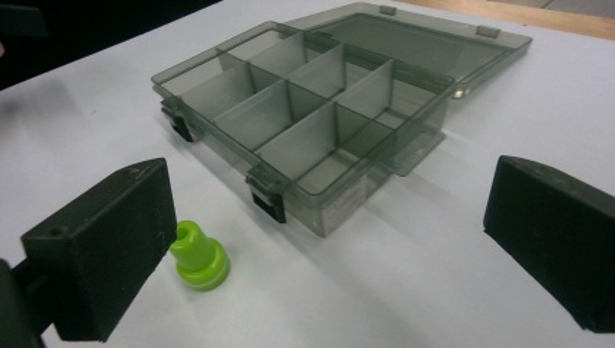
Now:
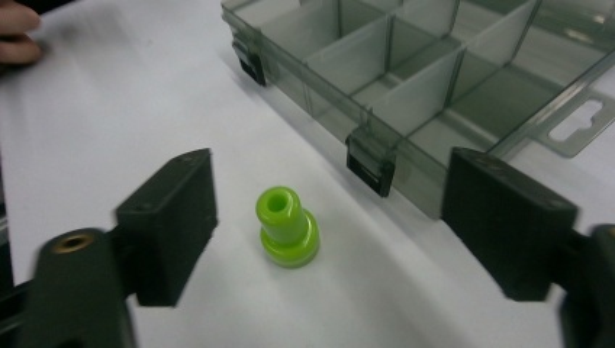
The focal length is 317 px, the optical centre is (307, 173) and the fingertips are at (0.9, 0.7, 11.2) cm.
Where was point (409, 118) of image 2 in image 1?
[303, 158]
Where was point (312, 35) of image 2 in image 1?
[231, 97]
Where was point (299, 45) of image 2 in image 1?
[217, 106]
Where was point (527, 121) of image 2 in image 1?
[371, 151]
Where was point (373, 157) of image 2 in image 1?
[262, 191]
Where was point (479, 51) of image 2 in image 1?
[350, 101]
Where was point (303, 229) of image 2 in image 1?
[210, 255]
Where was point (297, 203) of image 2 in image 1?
[199, 232]
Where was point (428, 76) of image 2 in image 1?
[308, 124]
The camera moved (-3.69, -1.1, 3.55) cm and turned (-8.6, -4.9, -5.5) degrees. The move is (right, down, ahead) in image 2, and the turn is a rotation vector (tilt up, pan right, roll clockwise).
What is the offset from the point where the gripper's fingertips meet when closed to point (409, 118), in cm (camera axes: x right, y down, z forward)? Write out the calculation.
In image 1: (303, 158)
Lens distortion: small
With the camera's turn undone = (303, 158) rotated by (8.6, 4.9, 5.5) degrees = (334, 111)
Shift in x = 334 - 409 = -75 px
Pixels from centre = 334 - 307 = 27 px
Depth = (focal length * move right - pixels from centre * move ahead) / shift = (317 * (-3.69) - 27 * 3.55) / (-75) = (-1169.73 - 95.85) / (-75) = -1265.58 / (-75) = 16.9 cm
Right of the camera = (x - centre x) * depth / focal length = (409 - 307) * 16.9 / 317 = 5.4 cm
Down from the camera = (y - centre y) * depth / focal length = (118 - 173) * 16.9 / 317 = -2.9 cm
Offset = (right, down, depth) - fingertips = (5.4, -2.9, 16.9) - (0.9, 0.7, 11.2) = (4.5, -3.6, 5.7) cm
If I closed now, would that point be between the fingertips? no
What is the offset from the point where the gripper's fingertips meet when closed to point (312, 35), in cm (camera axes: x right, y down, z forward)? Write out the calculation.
In image 1: (231, 97)
Lens distortion: small
With the camera's turn undone = (231, 97) rotated by (8.6, 4.9, 5.5) degrees = (266, 40)
Shift in x = 266 - 312 = -46 px
Pixels from centre = 266 - 307 = -41 px
Depth = (focal length * move right - pixels from centre * move ahead) / shift = (317 * (-3.69) - (-41) * 3.55) / (-46) = (-1169.73 - (-145.55)) / (-46) = -1024.18 / (-46) = 22.3 cm
Right of the camera = (x - centre x) * depth / focal length = (312 - 307) * 22.3 / 317 = 0.4 cm
Down from the camera = (y - centre y) * depth / focal length = (35 - 173) * 22.3 / 317 = -9.7 cm
Offset = (right, down, depth) - fingertips = (0.4, -9.7, 22.3) - (0.9, 0.7, 11.2) = (-0.5, -10.4, 11.1) cm
If I closed now, would that point be between the fingertips? no
